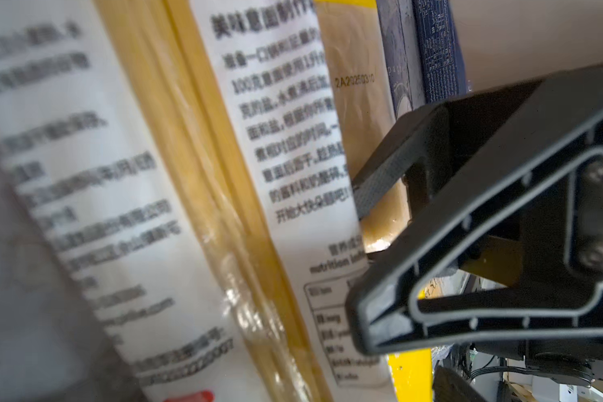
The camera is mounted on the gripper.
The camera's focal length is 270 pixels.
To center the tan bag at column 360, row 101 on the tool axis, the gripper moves 0.8 in right and 3.2 in up.
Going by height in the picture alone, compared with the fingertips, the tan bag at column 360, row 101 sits higher.
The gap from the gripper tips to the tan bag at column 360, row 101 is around 4.5 in.
